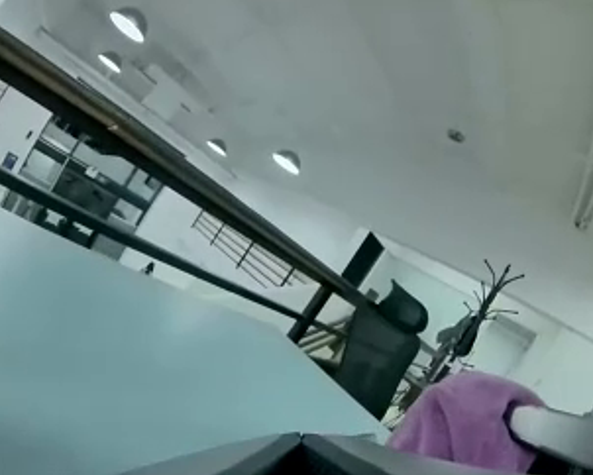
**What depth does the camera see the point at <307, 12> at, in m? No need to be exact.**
That's 3.12 metres.

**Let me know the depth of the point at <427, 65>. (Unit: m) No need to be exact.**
Its depth is about 2.94 metres.

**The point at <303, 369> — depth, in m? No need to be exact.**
0.68 metres or so.

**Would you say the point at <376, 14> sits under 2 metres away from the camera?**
no

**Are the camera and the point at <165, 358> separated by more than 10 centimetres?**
yes

